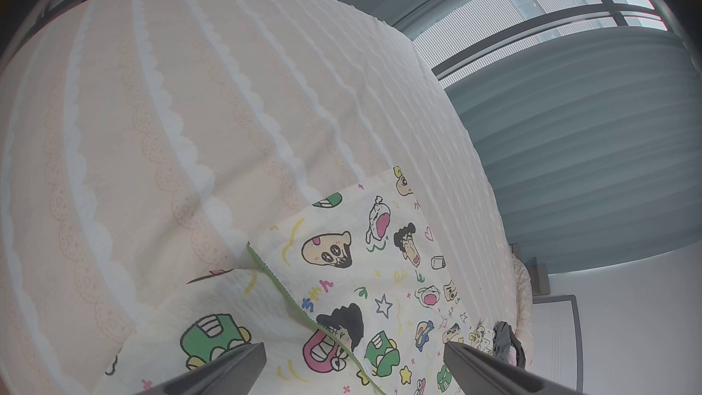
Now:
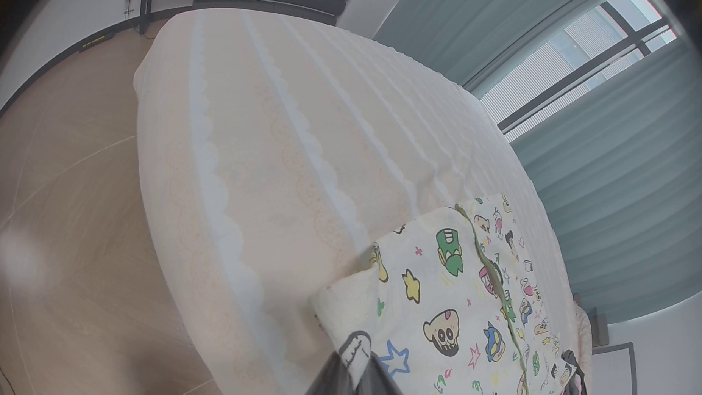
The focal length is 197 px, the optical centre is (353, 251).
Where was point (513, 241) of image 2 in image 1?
[413, 236]
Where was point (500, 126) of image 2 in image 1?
[436, 69]
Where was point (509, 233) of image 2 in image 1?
[406, 227]
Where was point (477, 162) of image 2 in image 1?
[360, 121]
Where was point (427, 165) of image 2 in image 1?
[191, 181]
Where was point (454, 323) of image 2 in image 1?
out of view
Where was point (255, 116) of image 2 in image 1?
out of view
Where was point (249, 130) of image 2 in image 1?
out of view
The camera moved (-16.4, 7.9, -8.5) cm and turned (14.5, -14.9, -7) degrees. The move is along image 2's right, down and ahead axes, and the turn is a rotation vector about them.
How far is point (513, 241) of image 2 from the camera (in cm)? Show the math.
Same point in image 1: (413, 236)
Lens distortion: too large to triangulate
Depth by eye ~ 30.4 cm
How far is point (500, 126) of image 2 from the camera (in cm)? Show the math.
Same point in image 1: (436, 69)
Lens distortion: too large to triangulate
Depth by eye ~ 112.9 cm
